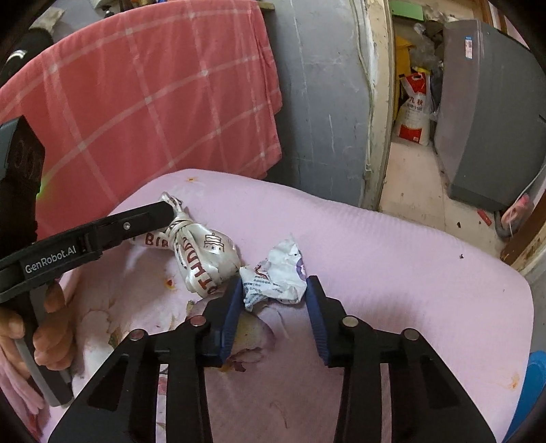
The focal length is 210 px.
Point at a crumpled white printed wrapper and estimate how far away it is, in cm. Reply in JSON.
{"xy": [276, 273], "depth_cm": 11.7}
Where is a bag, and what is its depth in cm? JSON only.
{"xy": [208, 259], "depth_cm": 11.5}
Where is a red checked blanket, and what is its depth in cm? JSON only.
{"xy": [154, 95], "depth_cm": 20.1}
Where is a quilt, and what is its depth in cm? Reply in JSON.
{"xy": [392, 273], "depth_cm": 11.0}
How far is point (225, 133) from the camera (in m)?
0.342
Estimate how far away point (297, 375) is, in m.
0.087
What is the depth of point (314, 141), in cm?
53.8
